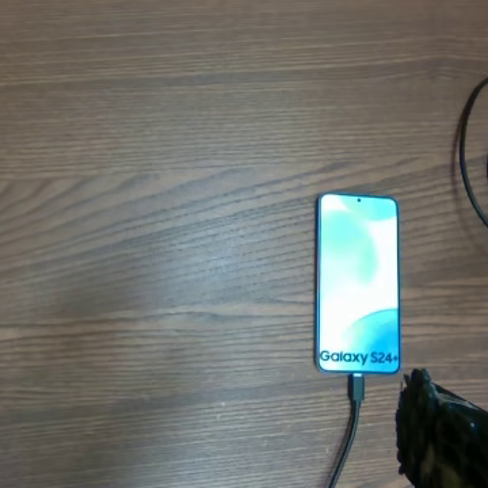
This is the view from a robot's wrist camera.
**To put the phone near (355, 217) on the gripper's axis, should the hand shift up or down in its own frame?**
down

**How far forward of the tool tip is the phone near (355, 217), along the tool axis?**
around 297 mm

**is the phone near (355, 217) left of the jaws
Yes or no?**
no

